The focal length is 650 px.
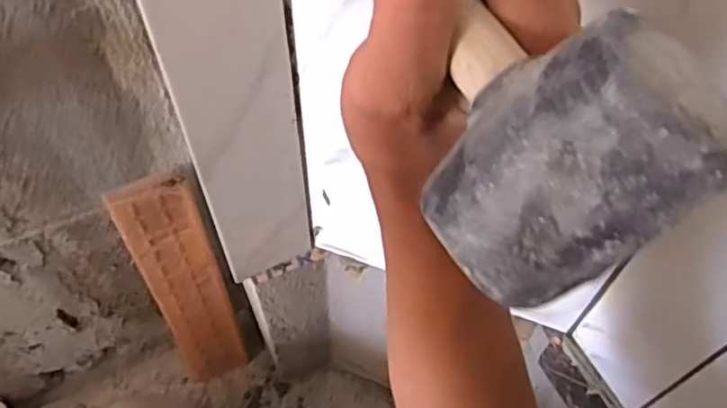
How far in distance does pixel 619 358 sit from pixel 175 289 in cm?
49.9

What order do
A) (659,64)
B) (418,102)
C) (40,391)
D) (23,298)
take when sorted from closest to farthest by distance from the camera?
1. (659,64)
2. (418,102)
3. (23,298)
4. (40,391)

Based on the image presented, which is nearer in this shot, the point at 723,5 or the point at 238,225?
the point at 723,5

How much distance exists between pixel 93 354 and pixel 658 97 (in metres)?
0.920

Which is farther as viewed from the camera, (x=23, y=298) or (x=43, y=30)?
(x=23, y=298)

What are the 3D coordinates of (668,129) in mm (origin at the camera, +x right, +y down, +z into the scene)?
(67, -16, 142)

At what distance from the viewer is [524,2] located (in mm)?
184

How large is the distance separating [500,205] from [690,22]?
207 millimetres

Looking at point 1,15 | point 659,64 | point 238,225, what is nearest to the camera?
point 659,64

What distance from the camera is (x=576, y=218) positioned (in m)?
0.156

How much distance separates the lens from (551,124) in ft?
0.507

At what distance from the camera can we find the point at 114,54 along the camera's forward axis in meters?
0.527

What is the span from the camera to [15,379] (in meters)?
0.850

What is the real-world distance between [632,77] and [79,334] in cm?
85.0

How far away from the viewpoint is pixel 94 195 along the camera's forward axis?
0.647m

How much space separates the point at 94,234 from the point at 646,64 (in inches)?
25.78

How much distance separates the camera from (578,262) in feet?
0.542

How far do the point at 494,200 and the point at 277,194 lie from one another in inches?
15.68

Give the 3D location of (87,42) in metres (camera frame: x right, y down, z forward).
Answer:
(-0.217, -0.127, 0.508)

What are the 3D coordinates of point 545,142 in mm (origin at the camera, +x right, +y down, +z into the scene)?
(44, -15, 155)

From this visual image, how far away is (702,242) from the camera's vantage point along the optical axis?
408mm

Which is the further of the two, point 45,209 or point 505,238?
point 45,209

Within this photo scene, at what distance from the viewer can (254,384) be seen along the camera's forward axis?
3.095 ft
